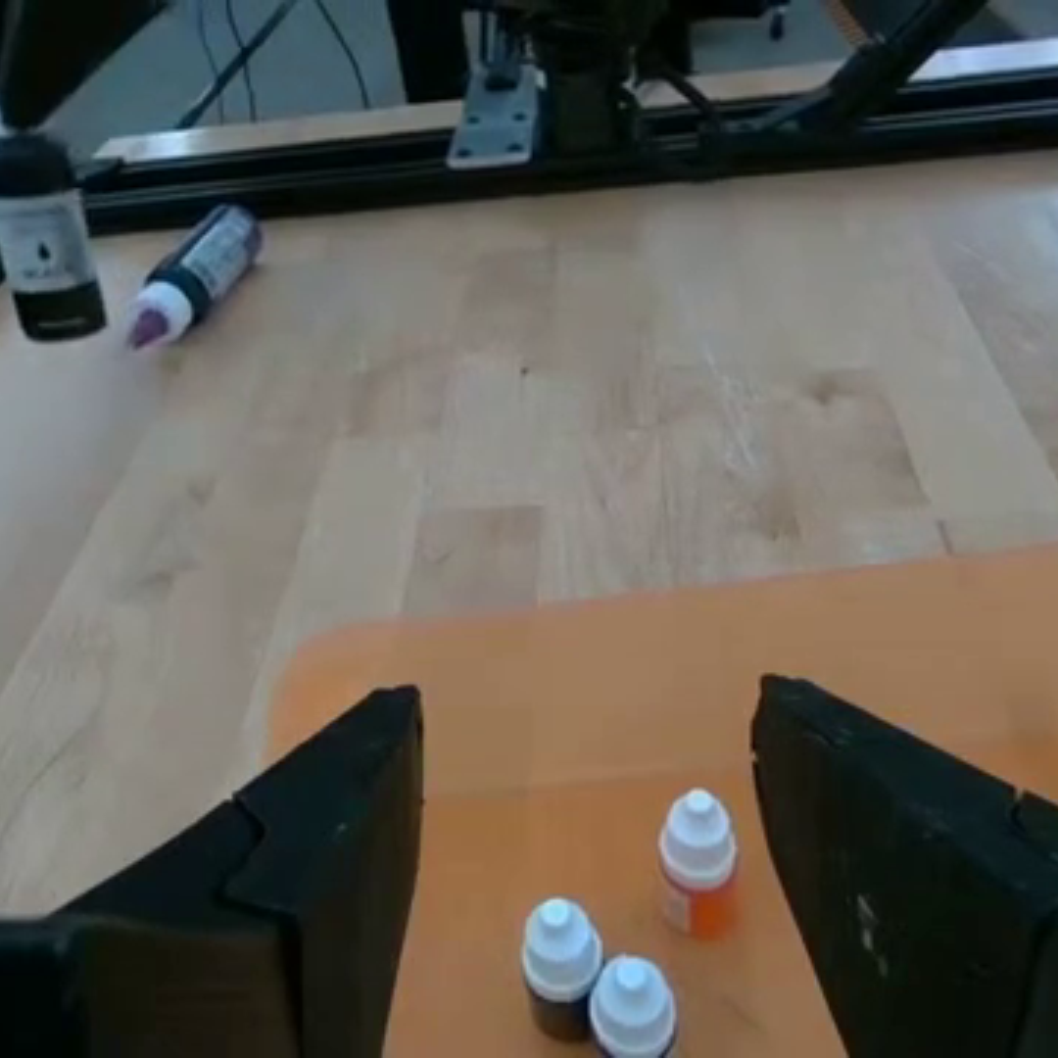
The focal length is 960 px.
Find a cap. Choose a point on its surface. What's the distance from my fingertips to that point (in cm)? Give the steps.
Where the fingertips would meet: pixel (581, 705), depth ≈ 11.0 cm
Cap: pixel (633, 1000), depth ≈ 19.3 cm
Ahead = object depth − fingertip depth = 19.3 − 11.0 = 8.3 cm
Right of the fingertips ≈ 1.9 cm
Down from the fingertips ≈ 7.5 cm
Straight-line distance = √(ahead² + right² + down²) = √(8.3² + 1.9² + 7.5²) = 11.3 cm
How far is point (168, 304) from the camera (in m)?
0.490
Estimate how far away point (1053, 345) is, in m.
0.401
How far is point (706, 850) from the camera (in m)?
0.219
